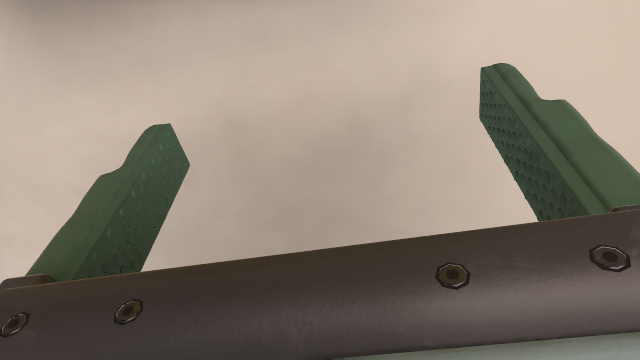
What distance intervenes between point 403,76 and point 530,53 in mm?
60

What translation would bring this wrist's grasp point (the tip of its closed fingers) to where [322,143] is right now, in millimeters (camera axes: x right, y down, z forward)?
(0, 2, 77)

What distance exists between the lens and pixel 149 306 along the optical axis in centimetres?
6.6

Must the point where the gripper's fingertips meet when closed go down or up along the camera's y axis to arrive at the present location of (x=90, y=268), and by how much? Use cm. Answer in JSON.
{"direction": "down", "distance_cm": 4.4}

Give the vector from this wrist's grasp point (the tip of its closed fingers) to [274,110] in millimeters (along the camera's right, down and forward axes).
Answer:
(-25, -15, 66)

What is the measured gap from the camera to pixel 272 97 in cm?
21.2

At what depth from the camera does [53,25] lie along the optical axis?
19.2 centimetres

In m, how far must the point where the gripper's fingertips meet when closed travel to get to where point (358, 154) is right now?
0.084

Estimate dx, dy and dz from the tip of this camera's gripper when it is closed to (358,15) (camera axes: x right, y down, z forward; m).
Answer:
(0.016, -0.052, 0.035)

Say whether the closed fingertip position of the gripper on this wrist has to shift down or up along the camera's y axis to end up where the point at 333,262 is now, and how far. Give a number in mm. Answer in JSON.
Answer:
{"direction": "down", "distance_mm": 35}

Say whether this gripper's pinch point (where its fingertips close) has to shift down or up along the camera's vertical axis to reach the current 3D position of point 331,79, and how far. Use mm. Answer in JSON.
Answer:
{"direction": "up", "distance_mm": 28}

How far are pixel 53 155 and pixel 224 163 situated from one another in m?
0.098

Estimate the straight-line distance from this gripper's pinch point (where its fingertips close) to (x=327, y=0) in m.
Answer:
0.066

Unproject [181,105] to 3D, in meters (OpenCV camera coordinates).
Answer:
(-0.072, -0.039, 0.216)

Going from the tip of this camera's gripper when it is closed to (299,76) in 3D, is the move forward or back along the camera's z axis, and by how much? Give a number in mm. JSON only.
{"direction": "forward", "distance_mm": 54}

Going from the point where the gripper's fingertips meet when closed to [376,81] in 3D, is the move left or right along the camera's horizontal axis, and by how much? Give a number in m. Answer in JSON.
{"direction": "right", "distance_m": 0.027}

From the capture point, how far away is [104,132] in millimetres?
227

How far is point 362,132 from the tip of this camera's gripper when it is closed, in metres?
0.076

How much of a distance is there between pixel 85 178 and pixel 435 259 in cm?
24.3

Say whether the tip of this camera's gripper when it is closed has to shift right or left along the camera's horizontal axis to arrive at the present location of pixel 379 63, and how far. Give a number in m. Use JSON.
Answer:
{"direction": "right", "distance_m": 0.028}
